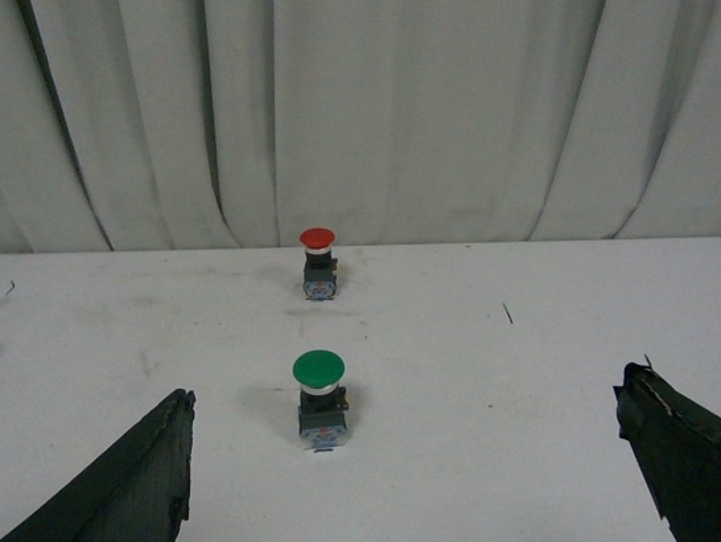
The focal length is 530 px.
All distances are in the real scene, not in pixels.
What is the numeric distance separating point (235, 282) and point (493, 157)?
1.121 feet

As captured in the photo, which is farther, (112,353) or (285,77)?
(285,77)

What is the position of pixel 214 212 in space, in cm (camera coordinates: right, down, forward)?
(-18.3, -7.4, 65.6)

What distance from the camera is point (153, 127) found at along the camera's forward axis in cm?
58.0

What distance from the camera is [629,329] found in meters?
0.547

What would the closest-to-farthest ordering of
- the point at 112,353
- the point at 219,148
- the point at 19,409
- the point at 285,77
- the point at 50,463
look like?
the point at 50,463 → the point at 19,409 → the point at 112,353 → the point at 285,77 → the point at 219,148

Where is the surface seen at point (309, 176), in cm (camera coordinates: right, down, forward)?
(-6.1, -11.3, 63.1)

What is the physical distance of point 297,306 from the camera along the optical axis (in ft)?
1.922

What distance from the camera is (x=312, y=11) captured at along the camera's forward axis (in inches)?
20.64

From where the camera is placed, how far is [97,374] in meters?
0.491

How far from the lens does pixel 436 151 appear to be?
621mm

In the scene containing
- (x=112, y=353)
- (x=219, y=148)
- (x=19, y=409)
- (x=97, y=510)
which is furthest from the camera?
(x=219, y=148)

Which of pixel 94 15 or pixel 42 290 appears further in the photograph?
pixel 42 290

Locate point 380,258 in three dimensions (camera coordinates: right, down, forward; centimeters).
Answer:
(2.6, -1.6, 67.5)

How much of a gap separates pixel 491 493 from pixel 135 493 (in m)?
0.354

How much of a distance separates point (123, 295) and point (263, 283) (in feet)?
0.538

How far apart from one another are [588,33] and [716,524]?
1.928 ft

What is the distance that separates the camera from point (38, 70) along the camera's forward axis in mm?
558

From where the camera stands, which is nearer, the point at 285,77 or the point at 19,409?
the point at 19,409

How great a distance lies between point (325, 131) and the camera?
1.959 ft

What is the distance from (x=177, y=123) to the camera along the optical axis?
1.895 feet

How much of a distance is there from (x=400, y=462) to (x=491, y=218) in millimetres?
379

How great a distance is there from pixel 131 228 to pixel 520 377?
0.507 meters
